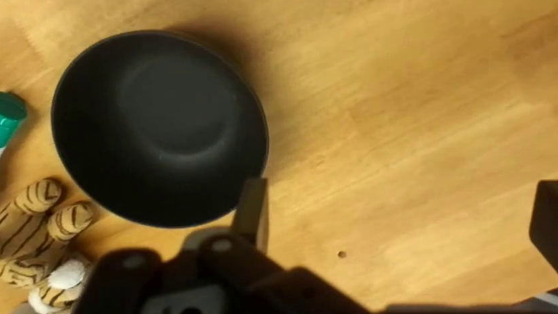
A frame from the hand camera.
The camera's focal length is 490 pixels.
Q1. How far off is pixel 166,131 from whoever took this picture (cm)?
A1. 45.9 cm

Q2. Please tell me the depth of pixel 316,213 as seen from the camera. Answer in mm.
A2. 497 mm

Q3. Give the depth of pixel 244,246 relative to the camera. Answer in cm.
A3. 11.6 cm

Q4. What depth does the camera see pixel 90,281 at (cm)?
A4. 10.4 cm

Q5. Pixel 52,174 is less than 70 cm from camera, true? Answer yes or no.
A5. yes

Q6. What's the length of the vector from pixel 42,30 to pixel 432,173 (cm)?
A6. 37.0 cm

